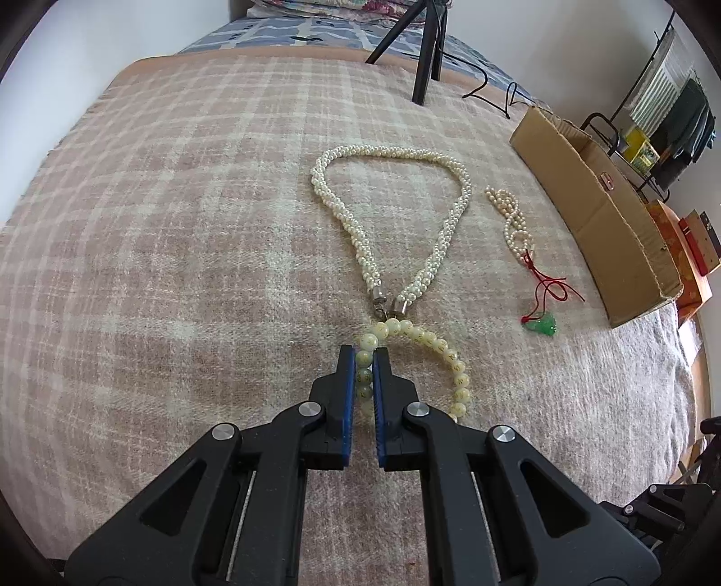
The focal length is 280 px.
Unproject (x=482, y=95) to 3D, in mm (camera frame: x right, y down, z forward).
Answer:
(210, -328, 366)

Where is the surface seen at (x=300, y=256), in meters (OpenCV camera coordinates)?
(-0.033, -0.015, 0.146)

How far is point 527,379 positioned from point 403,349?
8.4 centimetres

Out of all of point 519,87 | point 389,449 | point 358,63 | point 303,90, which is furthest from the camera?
point 519,87

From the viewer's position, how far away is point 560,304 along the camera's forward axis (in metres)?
0.17

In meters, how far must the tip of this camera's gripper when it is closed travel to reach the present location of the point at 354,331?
0.01

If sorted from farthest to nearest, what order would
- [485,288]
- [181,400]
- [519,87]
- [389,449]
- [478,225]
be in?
1. [519,87]
2. [478,225]
3. [485,288]
4. [181,400]
5. [389,449]

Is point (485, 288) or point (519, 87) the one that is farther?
point (519, 87)

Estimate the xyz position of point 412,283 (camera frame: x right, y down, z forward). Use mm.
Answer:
(27, 0, 149)

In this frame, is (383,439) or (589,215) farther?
(589,215)

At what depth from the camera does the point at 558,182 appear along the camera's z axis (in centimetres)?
22.1

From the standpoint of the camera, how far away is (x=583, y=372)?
150 mm

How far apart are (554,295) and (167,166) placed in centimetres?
30.5

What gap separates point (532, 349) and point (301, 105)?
28.0 centimetres

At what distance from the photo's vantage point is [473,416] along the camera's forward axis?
12.4cm

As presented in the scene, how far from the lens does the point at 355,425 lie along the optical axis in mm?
114

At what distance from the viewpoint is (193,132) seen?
180mm

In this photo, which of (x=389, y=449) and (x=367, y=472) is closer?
(x=389, y=449)

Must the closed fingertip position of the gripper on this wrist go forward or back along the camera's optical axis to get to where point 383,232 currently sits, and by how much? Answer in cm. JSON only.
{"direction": "forward", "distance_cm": 3.5}

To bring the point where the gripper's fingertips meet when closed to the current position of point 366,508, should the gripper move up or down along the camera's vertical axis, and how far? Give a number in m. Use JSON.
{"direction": "down", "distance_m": 0.066}

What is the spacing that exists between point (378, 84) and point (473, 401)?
0.35m

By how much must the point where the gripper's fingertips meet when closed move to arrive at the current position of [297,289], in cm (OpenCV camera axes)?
(-3.2, -3.2, 0.7)

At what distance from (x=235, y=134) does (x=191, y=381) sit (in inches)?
7.35

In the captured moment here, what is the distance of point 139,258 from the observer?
123 millimetres

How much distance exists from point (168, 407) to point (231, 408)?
0.03 meters

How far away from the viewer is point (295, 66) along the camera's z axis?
27.8 cm

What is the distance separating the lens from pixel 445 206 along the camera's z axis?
0.19 m
